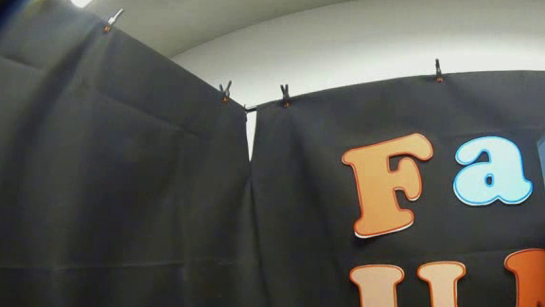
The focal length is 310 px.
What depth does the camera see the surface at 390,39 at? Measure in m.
1.264 meters

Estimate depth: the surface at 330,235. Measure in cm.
89.2 centimeters

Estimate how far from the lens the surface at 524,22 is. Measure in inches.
40.9 inches

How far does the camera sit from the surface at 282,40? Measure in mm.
1594 millimeters

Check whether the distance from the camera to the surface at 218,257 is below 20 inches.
Nope

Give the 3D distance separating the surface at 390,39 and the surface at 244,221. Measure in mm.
1086 millimeters

